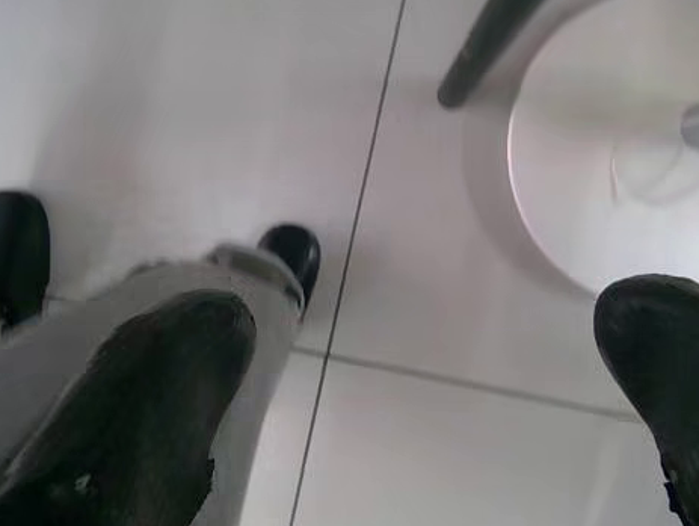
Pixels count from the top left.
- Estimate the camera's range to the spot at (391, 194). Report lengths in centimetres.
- Around 63.2 centimetres
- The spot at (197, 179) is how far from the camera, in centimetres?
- Around 62.4 centimetres
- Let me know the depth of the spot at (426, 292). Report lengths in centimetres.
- Around 63.5 centimetres
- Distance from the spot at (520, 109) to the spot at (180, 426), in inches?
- Around 22.3 inches
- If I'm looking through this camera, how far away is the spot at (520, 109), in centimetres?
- Around 58.7 centimetres
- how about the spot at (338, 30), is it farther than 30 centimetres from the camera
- Yes
